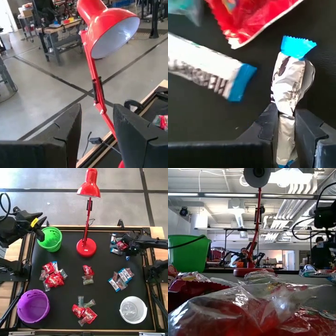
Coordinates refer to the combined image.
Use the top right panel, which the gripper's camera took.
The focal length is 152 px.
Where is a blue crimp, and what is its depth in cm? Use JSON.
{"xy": [297, 46], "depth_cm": 9.8}
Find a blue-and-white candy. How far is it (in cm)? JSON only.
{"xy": [290, 79], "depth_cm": 9.5}
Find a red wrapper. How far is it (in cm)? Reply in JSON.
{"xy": [251, 16], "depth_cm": 10.0}
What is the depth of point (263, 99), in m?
0.12
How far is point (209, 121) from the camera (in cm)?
13.2
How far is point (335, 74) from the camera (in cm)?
11.5
